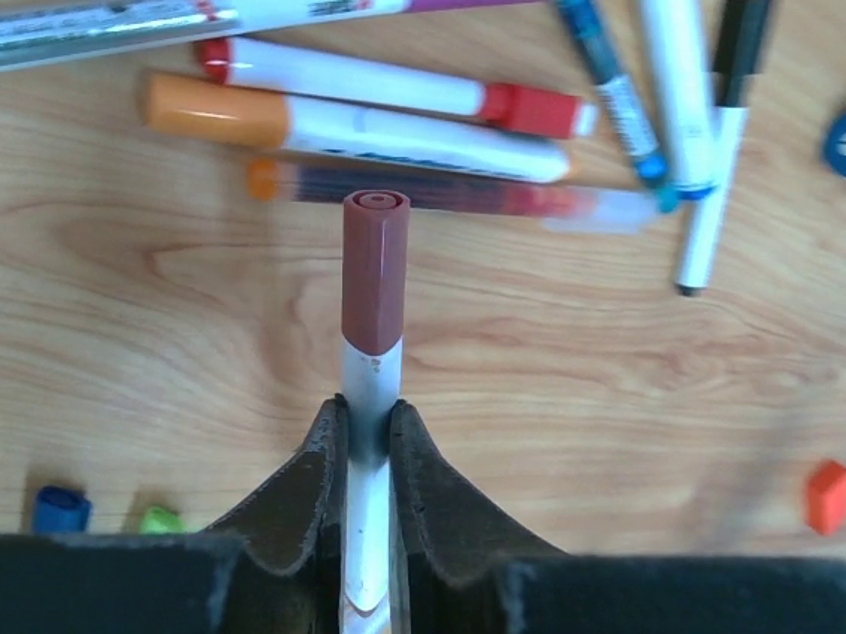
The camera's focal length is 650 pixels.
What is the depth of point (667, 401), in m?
0.288
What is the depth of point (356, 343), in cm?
12.4
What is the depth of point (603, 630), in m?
0.032
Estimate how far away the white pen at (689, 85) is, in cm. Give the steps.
Real size ≈ 1.6 cm
Edges: (657, 90), (710, 82)
Size in pixels = √((710 − 657)² + (90 − 82)²) = 54 px
Distance = focal length × real size / size in pixels = 650 × 1.6 / 54 = 19.3 cm
